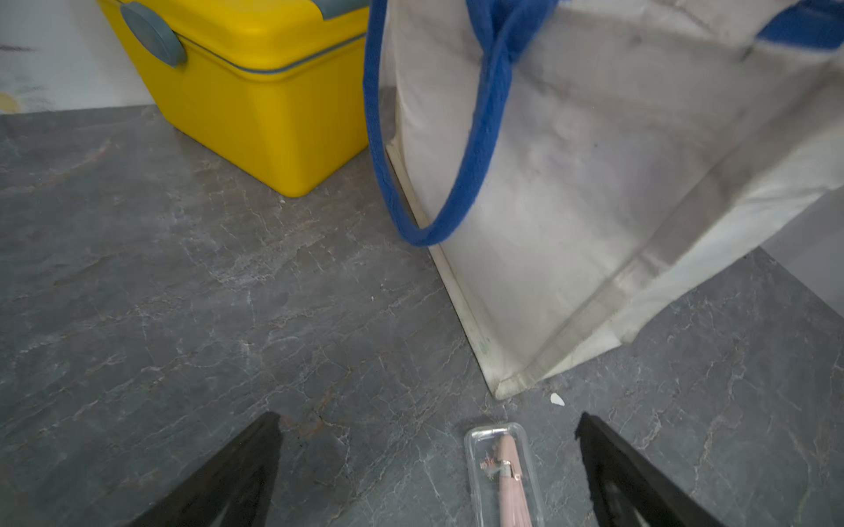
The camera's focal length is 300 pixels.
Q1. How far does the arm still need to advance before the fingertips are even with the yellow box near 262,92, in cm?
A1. 19.3 centimeters.

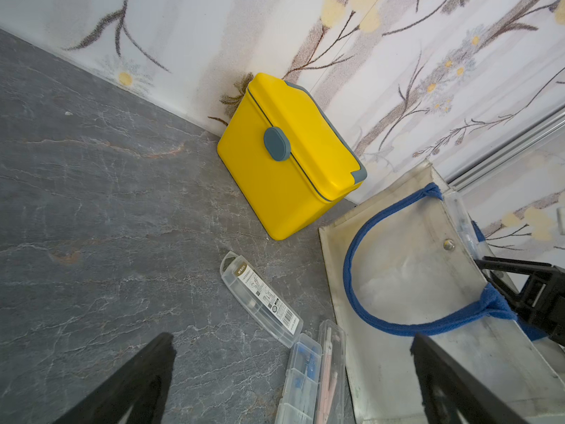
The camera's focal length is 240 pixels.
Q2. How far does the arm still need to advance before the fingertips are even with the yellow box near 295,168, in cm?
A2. 25.8 centimeters.

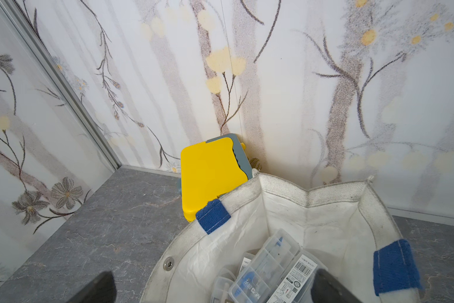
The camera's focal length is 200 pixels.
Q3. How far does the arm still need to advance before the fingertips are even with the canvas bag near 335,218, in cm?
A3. 14.0 centimeters.

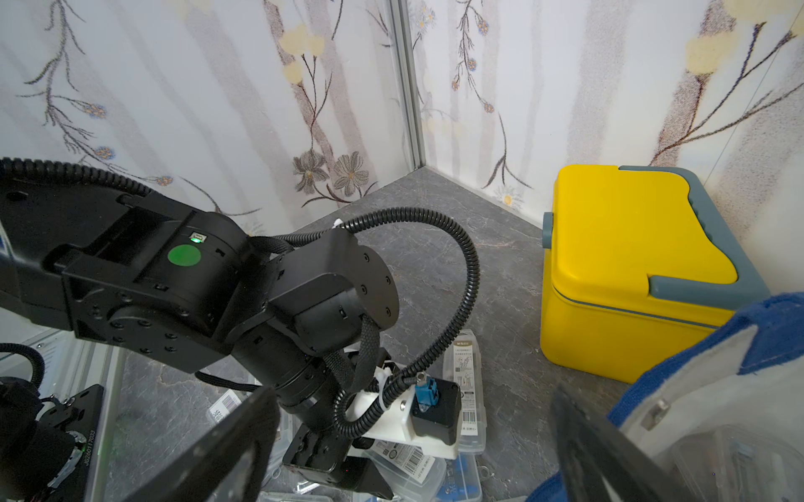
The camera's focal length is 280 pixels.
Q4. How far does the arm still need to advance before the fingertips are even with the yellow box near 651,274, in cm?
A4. 16.0 centimeters.

